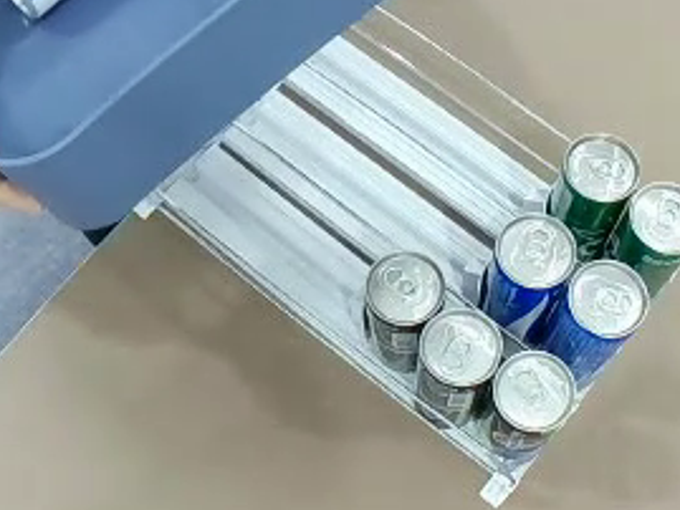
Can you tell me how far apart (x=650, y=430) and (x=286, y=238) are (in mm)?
319

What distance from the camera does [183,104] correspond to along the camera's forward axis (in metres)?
0.47

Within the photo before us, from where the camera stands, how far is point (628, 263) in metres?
0.60

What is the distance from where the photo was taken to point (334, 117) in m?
0.76

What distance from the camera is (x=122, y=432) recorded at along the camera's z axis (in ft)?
2.21

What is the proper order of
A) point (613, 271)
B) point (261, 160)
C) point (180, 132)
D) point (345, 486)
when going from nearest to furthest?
point (180, 132), point (613, 271), point (345, 486), point (261, 160)

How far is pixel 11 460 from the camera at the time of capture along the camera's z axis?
66.9 cm

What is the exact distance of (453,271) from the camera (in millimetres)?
701

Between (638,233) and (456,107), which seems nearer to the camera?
(638,233)

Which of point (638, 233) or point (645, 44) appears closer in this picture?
point (638, 233)

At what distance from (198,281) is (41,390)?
15.2cm

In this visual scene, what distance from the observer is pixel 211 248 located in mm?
723

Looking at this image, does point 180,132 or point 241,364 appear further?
point 241,364

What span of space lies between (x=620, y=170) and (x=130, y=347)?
0.39m

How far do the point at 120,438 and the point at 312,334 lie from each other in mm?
168

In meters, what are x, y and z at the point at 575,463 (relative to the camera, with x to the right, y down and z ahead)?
(0.173, 0.154, 0.646)

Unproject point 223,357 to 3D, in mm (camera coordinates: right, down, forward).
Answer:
(-90, 77, 690)

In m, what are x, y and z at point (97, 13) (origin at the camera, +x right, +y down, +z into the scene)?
(-0.157, -0.154, 0.556)

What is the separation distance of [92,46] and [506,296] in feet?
1.01

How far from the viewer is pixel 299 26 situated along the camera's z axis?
1.643ft

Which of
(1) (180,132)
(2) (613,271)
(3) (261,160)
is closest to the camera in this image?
(1) (180,132)

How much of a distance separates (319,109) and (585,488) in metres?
0.38

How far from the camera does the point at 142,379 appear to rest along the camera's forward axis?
2.255ft
